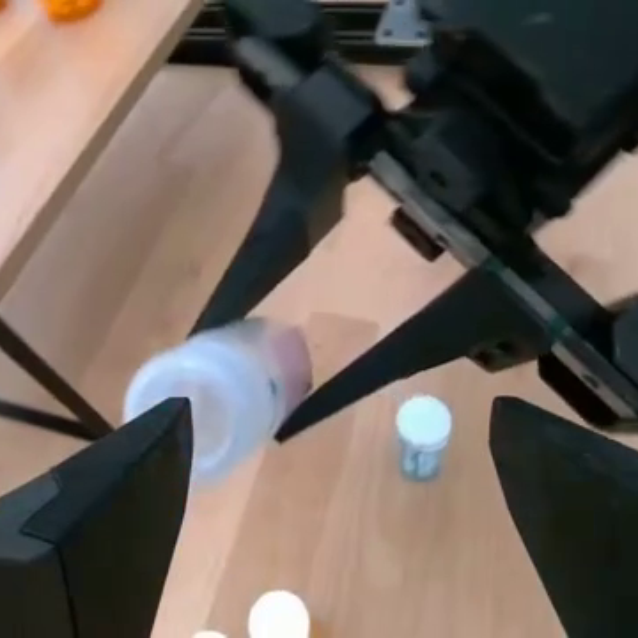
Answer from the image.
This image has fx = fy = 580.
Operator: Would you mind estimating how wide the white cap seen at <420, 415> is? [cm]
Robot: roughly 2.5 centimetres
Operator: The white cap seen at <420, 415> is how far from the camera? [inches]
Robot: roughly 11.0 inches
